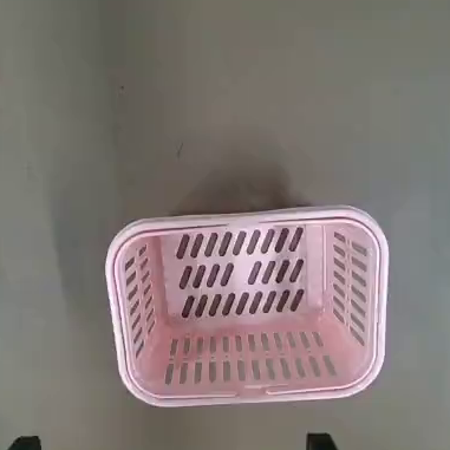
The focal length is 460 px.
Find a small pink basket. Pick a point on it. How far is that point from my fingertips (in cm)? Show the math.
Where the fingertips would meet: pixel (178, 437), depth ≈ 15.6 cm
Small pink basket: pixel (237, 307), depth ≈ 61.4 cm
Forward = object depth - fingertip depth = 61.4 - 15.6 = 45.8 cm
Right of the fingertips ≈ 5.5 cm
Down from the fingertips ≈ -1.4 cm
Distance = √(forward² + right² + down²) = √(45.8² + 5.5² + (-1.4)²) = 46.2 cm
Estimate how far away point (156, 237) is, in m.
0.584
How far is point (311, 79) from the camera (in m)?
0.530
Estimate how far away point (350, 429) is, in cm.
65.7
